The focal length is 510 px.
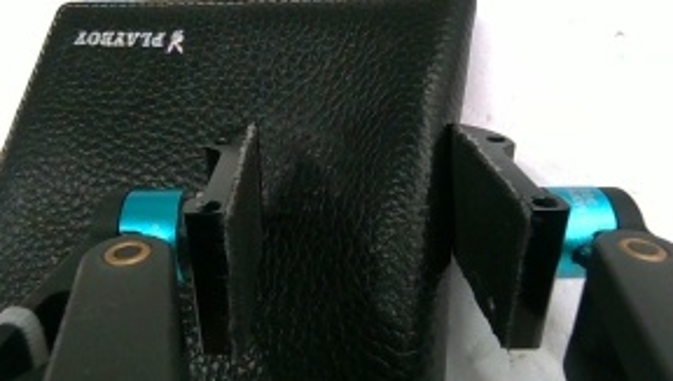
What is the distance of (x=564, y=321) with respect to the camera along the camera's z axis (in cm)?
9.7

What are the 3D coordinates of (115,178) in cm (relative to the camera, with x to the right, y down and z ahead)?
(-5.0, -0.3, 11.2)

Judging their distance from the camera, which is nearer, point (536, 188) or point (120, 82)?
point (536, 188)

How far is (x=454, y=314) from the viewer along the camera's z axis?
0.101 meters

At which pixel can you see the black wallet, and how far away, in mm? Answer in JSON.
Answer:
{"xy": [288, 113], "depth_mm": 108}

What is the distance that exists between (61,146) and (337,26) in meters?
0.071

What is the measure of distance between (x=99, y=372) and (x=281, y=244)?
4.9 centimetres

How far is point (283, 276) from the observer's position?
0.095 metres

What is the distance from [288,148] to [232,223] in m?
0.035

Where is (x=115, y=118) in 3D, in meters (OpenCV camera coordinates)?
(-0.052, -0.017, 0.118)

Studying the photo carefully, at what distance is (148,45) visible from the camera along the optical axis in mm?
125

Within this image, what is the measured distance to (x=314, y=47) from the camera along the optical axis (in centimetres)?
11.4

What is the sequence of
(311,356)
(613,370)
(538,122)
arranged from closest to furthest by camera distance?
1. (613,370)
2. (311,356)
3. (538,122)

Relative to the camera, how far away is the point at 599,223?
0.248 ft

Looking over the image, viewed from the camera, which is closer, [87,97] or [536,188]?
[536,188]

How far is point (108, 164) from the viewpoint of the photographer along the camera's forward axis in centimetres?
11.4

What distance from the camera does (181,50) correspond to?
0.400 ft

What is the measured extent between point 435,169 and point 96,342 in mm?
63
